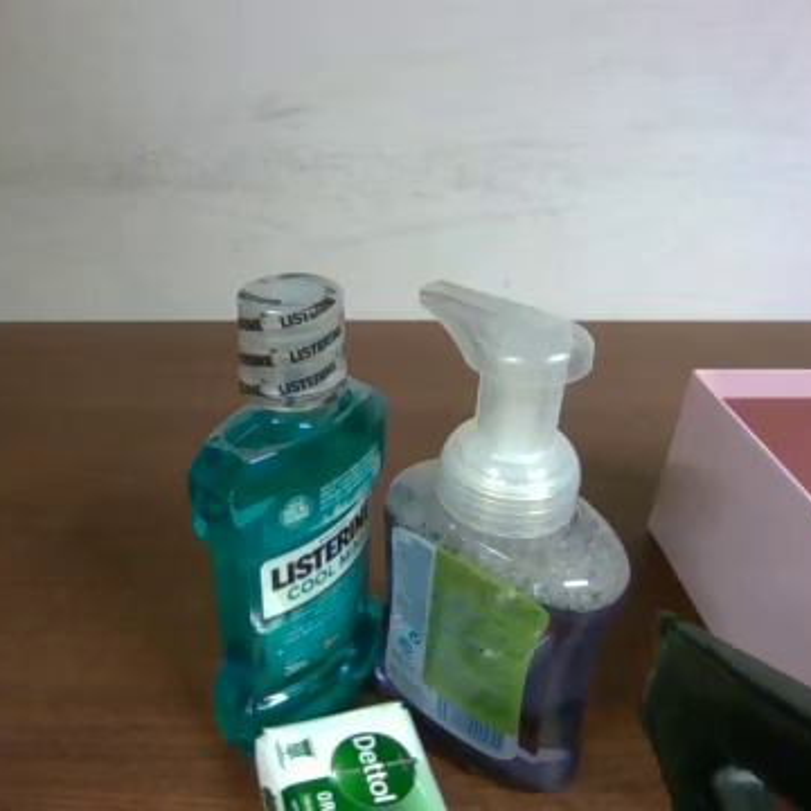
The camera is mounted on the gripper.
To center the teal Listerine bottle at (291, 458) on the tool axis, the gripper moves 0.2 centimeters to the left and 3.5 centimeters down.
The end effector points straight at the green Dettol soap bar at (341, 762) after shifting 1.4 centimeters to the right and 13.6 centimeters down.
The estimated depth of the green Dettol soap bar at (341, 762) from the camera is 23.8 centimeters.
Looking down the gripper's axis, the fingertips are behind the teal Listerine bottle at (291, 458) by 11.5 centimeters.
